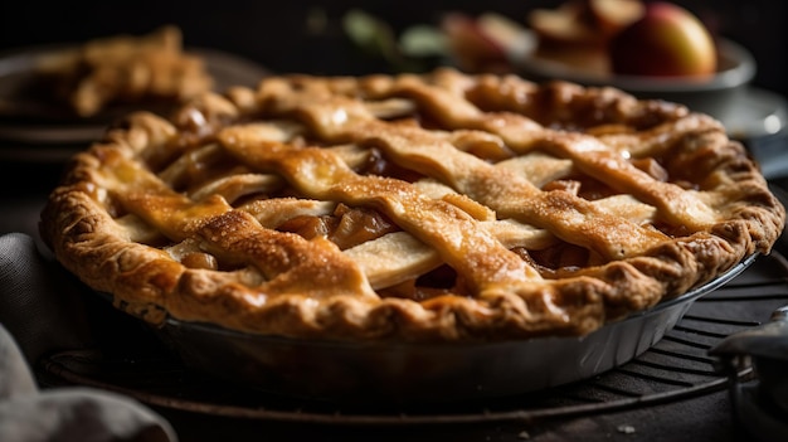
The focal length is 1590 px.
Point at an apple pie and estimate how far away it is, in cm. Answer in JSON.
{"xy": [408, 209], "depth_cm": 52.1}
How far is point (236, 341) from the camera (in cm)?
48.4
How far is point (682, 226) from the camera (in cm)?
53.1
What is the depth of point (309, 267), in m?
0.493
